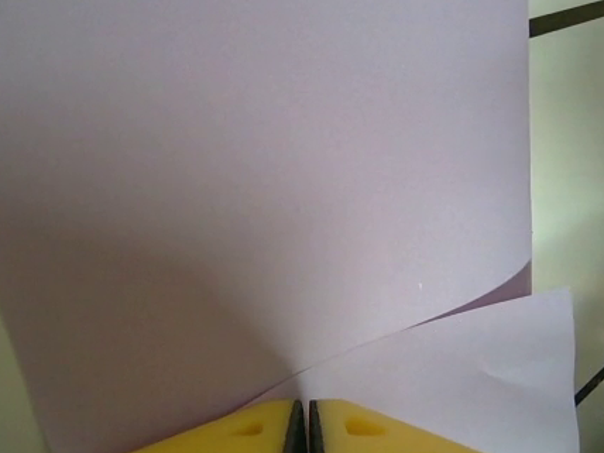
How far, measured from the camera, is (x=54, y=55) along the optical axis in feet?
0.21

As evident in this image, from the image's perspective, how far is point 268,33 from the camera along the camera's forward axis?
0.268ft

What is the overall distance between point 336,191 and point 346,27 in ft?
0.09

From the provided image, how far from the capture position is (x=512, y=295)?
130mm

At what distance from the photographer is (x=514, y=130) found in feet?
0.40

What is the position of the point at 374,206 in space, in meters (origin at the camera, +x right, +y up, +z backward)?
(0.013, 0.004, -0.100)

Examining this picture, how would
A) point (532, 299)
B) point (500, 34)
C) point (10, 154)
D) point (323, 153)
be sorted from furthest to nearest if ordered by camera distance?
point (532, 299) > point (500, 34) > point (323, 153) > point (10, 154)

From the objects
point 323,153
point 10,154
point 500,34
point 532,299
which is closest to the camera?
point 10,154

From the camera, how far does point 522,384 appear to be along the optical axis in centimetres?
13.7

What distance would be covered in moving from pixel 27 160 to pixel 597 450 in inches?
6.86

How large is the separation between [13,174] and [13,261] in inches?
0.41

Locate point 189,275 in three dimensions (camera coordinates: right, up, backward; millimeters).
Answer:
(-16, -7, -80)

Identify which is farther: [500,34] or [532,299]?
[532,299]

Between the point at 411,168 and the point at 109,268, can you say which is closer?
the point at 109,268

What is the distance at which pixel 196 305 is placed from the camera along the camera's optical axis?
8.1 centimetres

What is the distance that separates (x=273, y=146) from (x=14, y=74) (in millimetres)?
36

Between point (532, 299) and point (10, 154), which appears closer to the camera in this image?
point (10, 154)

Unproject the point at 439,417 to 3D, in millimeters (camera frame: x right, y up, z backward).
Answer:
(29, -40, -119)

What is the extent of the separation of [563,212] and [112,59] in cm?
11.3

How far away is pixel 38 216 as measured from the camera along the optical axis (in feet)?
0.22

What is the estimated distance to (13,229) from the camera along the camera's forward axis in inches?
2.56

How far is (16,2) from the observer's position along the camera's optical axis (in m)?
0.06

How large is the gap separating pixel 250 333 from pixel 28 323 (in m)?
0.03
